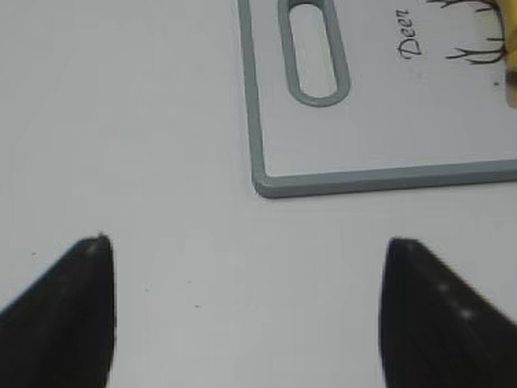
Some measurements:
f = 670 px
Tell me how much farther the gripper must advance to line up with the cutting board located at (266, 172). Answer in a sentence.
Measured along the approach axis, the fingertips are short of the cutting board located at (266, 172) by 259 mm.
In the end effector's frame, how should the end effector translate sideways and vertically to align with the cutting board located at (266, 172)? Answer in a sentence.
To line the gripper up with the cutting board located at (266, 172) in its own frame, it should move 15 mm to the right and 102 mm down.
